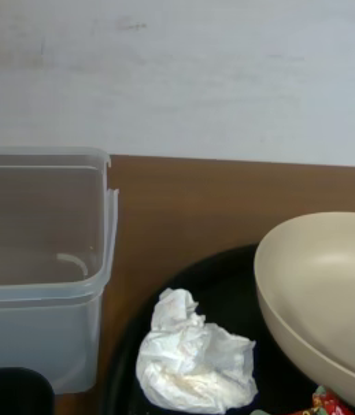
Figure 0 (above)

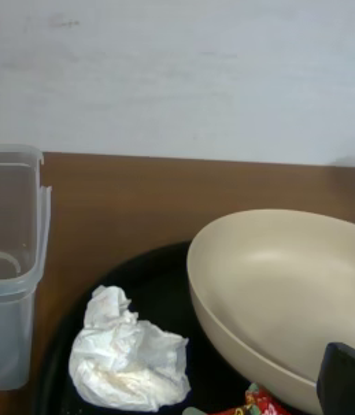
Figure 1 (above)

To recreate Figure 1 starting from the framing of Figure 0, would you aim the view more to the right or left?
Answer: right
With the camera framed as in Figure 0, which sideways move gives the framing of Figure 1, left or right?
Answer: right
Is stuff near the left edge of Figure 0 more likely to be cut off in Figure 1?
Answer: yes
